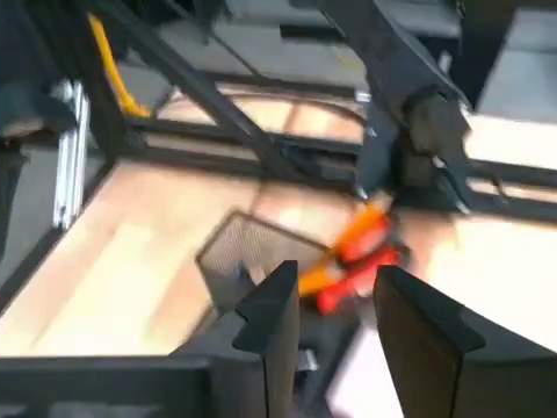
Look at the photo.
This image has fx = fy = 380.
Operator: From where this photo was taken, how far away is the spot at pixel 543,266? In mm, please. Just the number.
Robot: 338
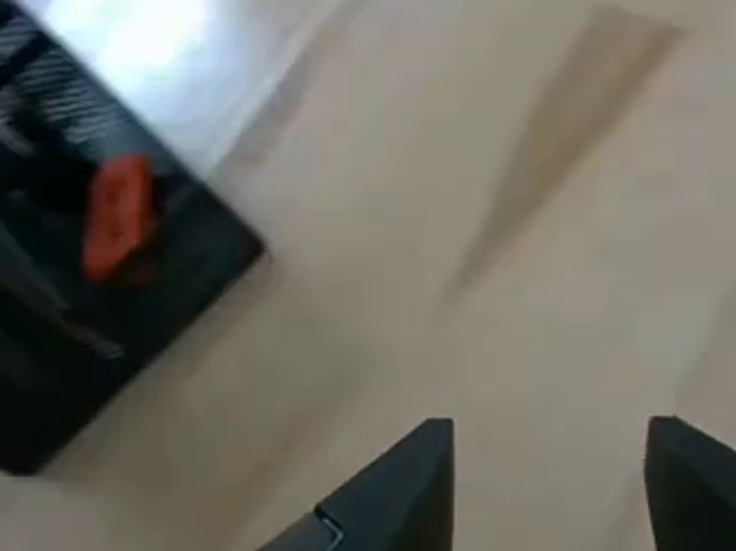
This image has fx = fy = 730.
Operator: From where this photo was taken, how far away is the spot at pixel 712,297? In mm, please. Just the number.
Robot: 186
